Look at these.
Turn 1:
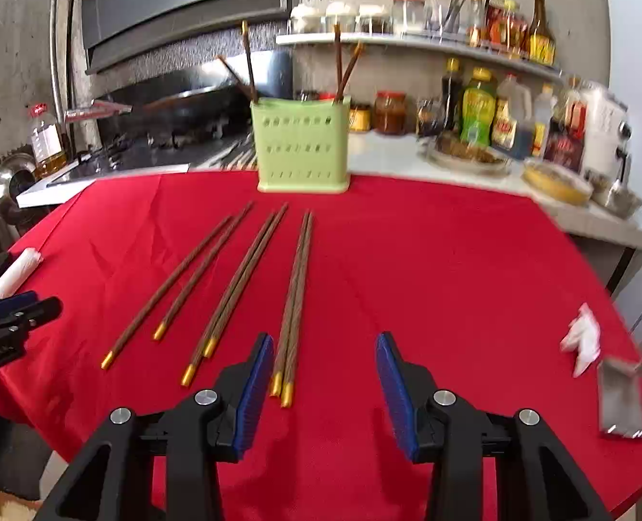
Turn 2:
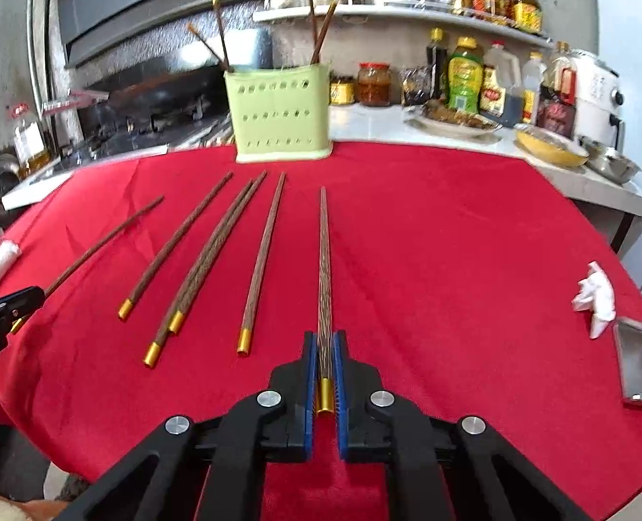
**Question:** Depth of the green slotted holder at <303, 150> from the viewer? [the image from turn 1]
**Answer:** 40.5 cm.

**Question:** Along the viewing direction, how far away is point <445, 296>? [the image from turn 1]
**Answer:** 25.1 cm.

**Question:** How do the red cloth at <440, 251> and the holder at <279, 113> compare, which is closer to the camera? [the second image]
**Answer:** The red cloth.

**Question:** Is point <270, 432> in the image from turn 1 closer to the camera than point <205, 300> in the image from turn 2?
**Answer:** Yep.

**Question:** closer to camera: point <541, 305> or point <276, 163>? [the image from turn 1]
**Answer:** Point <541, 305>.

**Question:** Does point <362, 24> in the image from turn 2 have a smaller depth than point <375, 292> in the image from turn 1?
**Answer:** Nope.

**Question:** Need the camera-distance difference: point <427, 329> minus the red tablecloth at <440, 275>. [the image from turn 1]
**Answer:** -5.4 cm.

